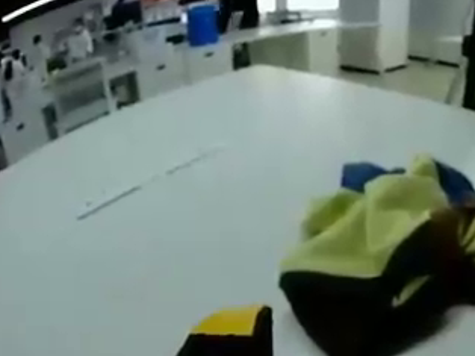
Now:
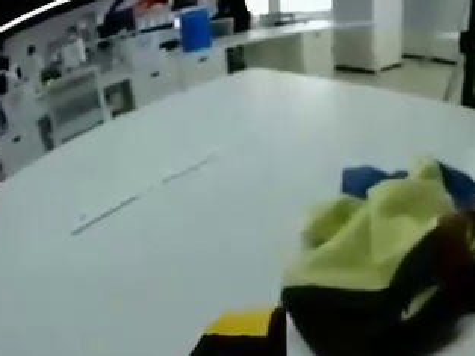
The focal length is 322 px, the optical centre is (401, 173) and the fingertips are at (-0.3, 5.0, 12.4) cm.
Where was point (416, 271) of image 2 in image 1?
[408, 261]
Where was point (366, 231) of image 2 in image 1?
[362, 222]
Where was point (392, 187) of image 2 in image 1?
[389, 182]
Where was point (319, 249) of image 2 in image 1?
[317, 238]
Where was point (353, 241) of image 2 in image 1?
[349, 232]
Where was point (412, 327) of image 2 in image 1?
[402, 314]
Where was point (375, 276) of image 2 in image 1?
[370, 265]
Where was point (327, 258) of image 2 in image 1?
[324, 246]
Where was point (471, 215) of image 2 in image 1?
[463, 212]
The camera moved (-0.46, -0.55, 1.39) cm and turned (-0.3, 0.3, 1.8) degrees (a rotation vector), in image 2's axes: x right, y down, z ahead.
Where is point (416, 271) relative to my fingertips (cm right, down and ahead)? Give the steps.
Match in image 1: (408, 261)
Lens distortion: too large to triangulate
Estimated depth ≈ 22.5 cm
Right of the camera ≈ 1.1 cm
Down from the camera ≈ 7.0 cm
Offset = (right, down, depth) - fingertips = (1.1, 7.0, 22.5) - (-0.3, 5.0, 12.4) = (1.4, 2.0, 10.1) cm
Between the fingers? no
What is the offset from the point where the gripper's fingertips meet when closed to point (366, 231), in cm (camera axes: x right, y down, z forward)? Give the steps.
Match in image 1: (362, 222)
Lens distortion: small
Without the rotation = (362, 222) rotated by (0.3, -0.3, -1.8) degrees = (362, 222)
Shift in y = 222 - 231 = -9 px, too small to triangulate
Estimated depth ≈ 25.1 cm
Right of the camera = (x - centre x) × depth / focal length = (366 - 401) × 25.1 / 322 = -2.7 cm
Down from the camera = (y - centre y) × depth / focal length = (231 - 173) × 25.1 / 322 = 4.5 cm
Offset = (right, down, depth) - fingertips = (-2.7, 4.5, 25.1) - (-0.3, 5.0, 12.4) = (-2.4, -0.5, 12.7) cm
Between the fingers? no
